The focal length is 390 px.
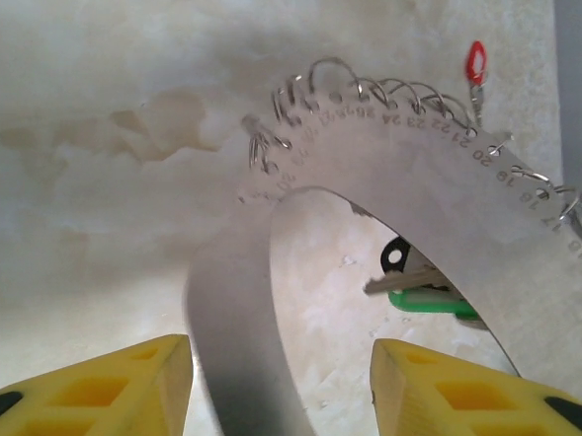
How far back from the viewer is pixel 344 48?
0.751 feet

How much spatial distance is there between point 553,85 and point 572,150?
0.14 metres

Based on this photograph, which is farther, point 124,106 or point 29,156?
point 124,106

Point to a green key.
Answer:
(428, 302)

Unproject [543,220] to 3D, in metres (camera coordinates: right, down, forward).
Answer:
(0.077, 0.001, 0.119)

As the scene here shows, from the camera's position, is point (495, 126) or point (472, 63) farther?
point (495, 126)

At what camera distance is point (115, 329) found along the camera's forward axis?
14.0 centimetres

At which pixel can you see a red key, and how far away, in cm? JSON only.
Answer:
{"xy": [477, 63], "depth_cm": 35.3}

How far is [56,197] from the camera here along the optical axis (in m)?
0.13

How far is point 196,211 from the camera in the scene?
163 mm

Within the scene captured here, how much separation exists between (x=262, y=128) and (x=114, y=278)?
0.312ft

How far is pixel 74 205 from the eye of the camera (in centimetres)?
13.1

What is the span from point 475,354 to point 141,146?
34.1 cm

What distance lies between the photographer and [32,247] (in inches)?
4.82

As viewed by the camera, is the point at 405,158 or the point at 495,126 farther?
the point at 495,126

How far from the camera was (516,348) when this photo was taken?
0.11m

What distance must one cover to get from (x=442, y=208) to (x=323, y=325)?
0.12 meters

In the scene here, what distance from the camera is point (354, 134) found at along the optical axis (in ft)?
0.41

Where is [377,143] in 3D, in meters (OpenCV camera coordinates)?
(0.027, -0.024, 0.124)
